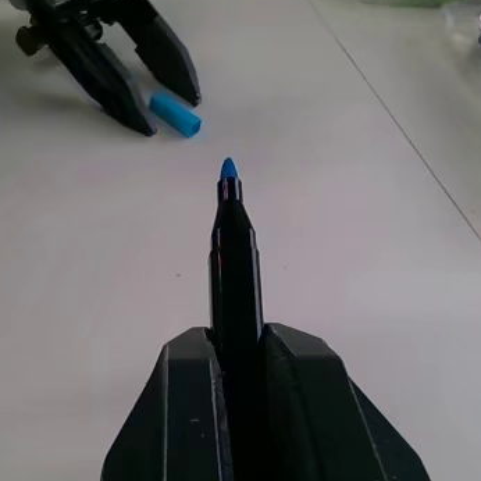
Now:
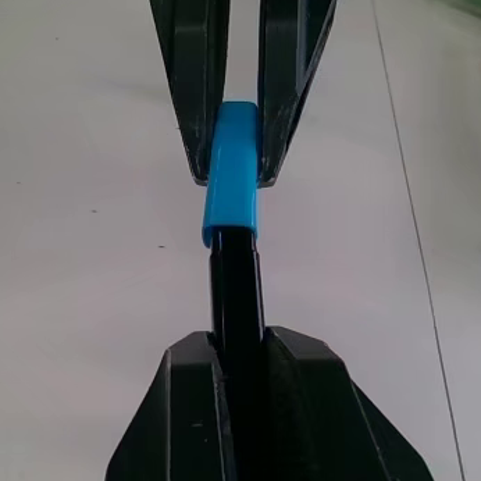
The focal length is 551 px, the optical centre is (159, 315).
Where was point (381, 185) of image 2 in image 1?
[403, 172]
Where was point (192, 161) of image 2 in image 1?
moved
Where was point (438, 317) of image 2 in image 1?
out of view
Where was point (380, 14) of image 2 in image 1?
[334, 33]
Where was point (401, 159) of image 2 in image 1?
[408, 145]
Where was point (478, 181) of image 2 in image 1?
out of view
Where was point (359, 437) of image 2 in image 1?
on the gripper
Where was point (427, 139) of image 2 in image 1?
[423, 121]
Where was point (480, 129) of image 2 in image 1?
[464, 97]
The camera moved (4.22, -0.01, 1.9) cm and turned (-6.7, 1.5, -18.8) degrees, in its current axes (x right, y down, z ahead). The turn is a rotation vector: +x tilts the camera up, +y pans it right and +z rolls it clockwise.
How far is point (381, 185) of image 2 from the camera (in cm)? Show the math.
Match in image 1: (403, 172)
Lens distortion: small
Without the rotation = (403, 172) rotated by (6.7, -1.5, 18.8) degrees = (437, 191)
Parallax in x = 437 - 381 = 56 px
Pixels from centre = 437 - 159 = 278 px
Depth = (focal length * move right - pixels from centre * move ahead) / parallax = (551 * 4.22 - 278 * 1.9) / 56 = (2325.22 - 528.2) / 56 = 1797.02 / 56 = 32.1 cm
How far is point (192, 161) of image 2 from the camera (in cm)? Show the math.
Match in image 1: it moved, so can't triangulate
Depth by eye ~ 11.6 cm
